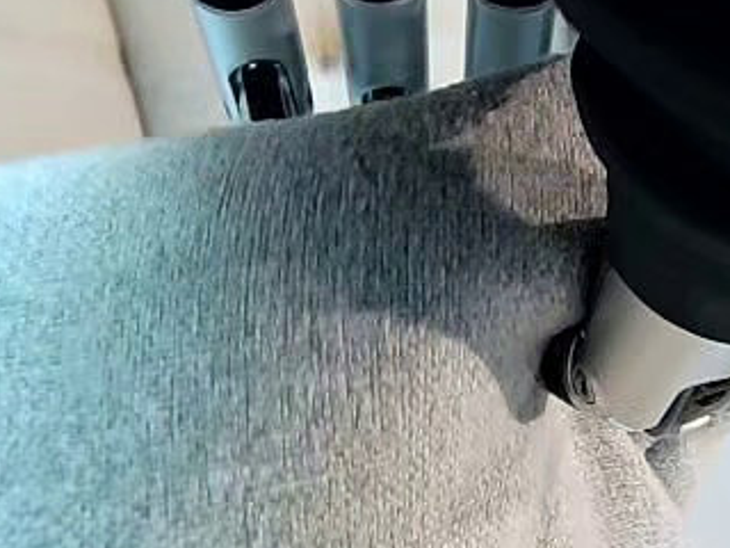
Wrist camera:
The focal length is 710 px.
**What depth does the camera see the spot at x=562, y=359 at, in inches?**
Looks like 3.4 in.

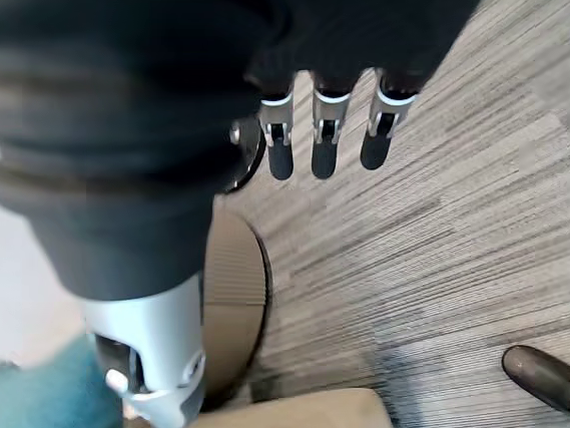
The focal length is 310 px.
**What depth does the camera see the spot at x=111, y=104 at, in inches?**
Looks like 1.8 in.

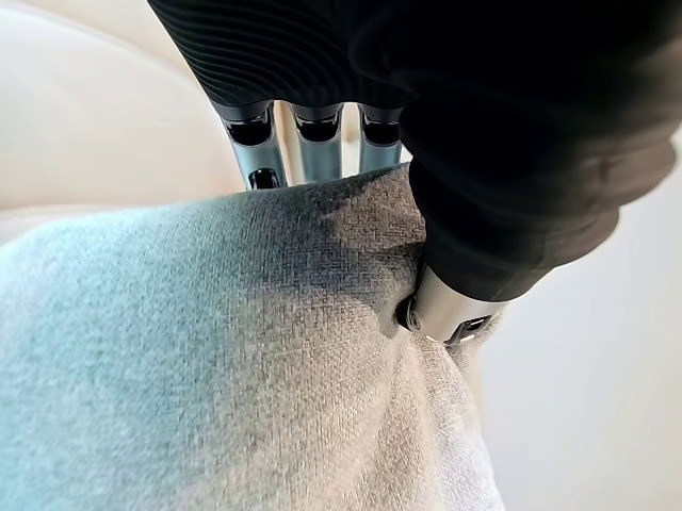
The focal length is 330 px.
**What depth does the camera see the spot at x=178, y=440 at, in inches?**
Looks like 3.5 in.

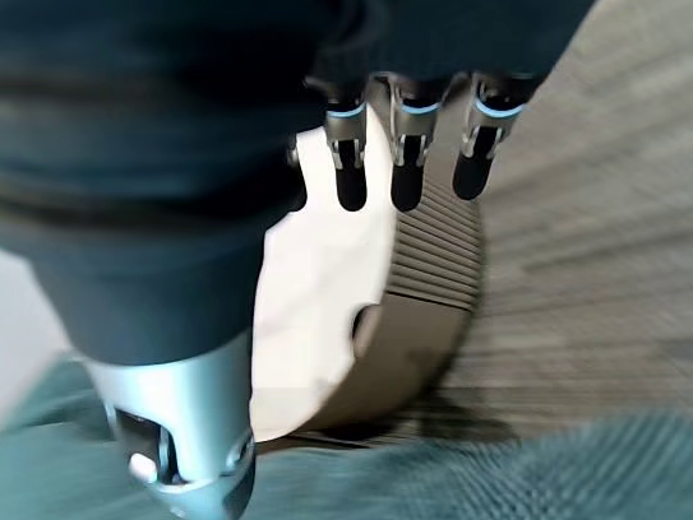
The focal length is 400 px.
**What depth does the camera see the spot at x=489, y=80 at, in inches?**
Looks like 4.3 in.

